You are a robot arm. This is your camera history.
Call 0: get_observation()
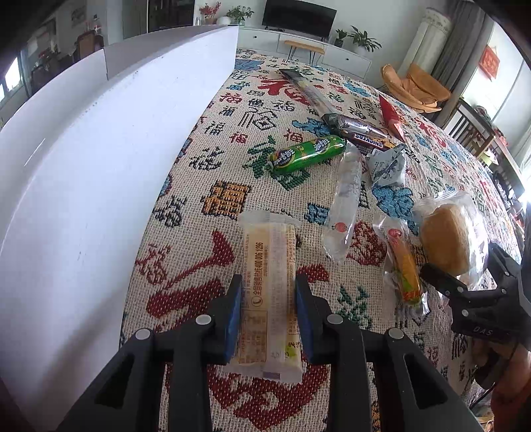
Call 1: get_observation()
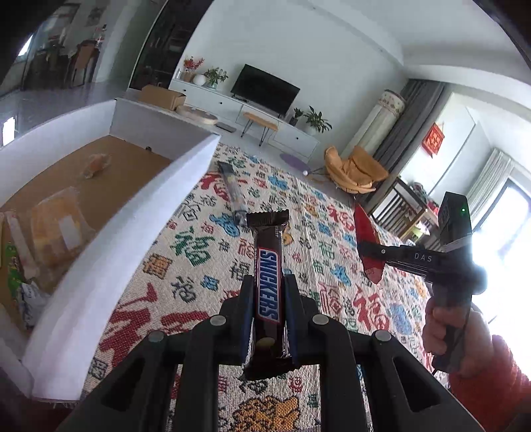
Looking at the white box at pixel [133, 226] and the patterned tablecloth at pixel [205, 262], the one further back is the patterned tablecloth.
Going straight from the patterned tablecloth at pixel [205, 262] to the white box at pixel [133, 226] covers 13.6 centimetres.
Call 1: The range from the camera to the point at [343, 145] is 280.6 centimetres.
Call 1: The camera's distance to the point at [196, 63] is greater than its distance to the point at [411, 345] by 173.9 centimetres.
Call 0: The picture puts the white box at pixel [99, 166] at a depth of 6.6 centimetres.
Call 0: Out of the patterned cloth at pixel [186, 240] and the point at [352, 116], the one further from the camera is the point at [352, 116].
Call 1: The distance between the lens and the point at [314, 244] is 44.9 centimetres.
